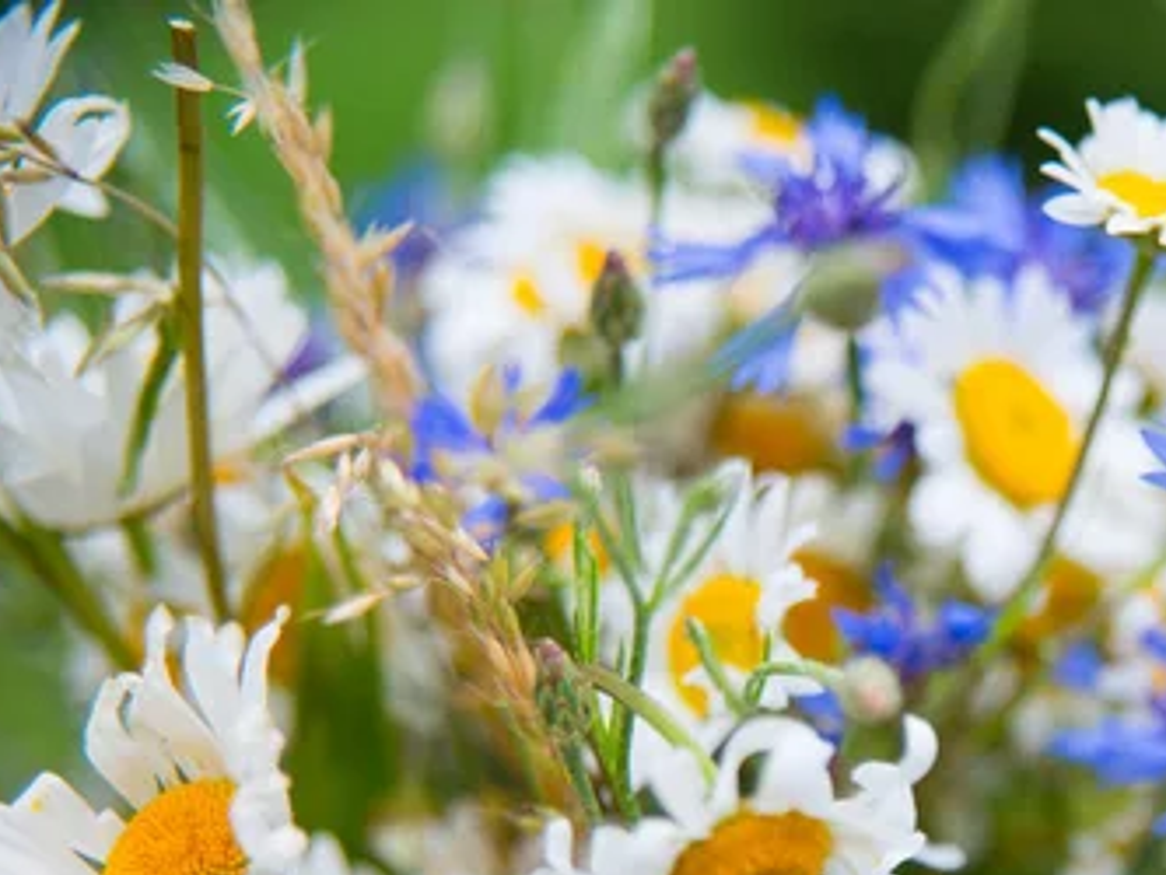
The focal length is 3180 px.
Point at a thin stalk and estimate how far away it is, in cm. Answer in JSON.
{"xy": [194, 323], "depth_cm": 30.9}
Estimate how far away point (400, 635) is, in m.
0.355
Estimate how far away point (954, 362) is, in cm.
34.8
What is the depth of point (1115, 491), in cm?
34.8
